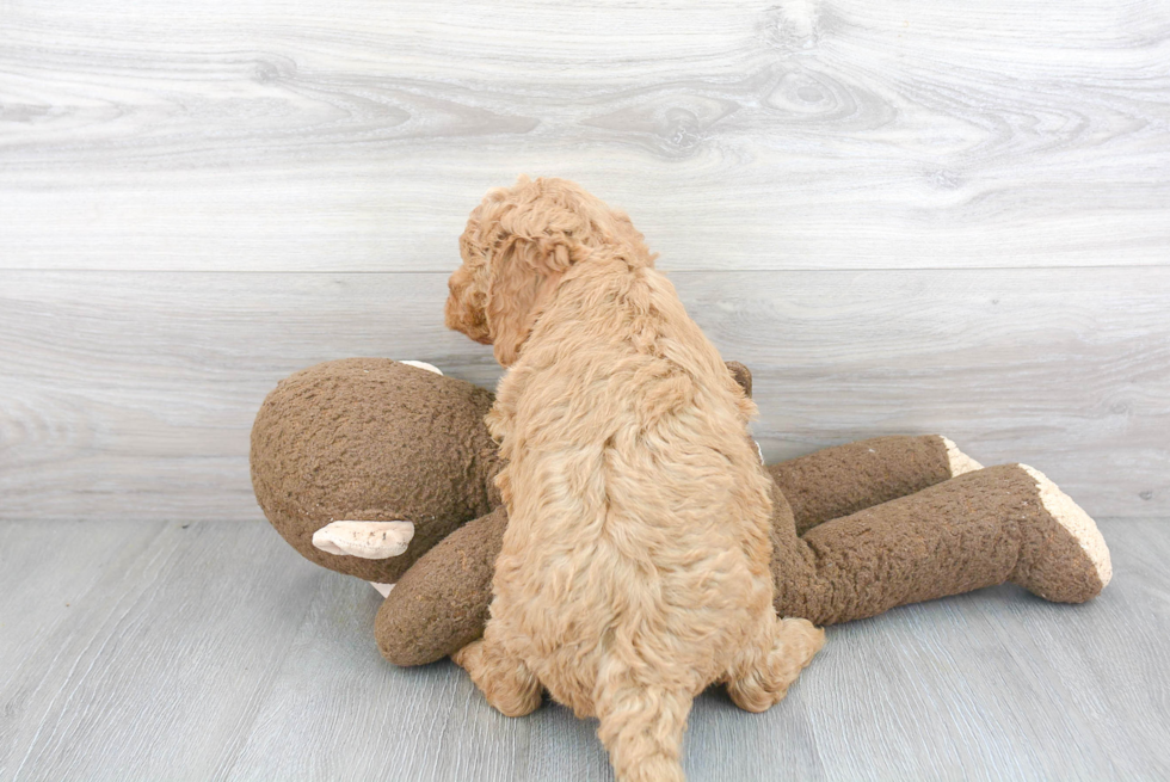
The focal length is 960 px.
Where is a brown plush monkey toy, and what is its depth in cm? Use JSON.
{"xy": [449, 513], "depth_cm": 62.1}
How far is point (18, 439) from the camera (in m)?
0.791
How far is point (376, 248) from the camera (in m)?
0.726
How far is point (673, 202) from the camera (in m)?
0.713
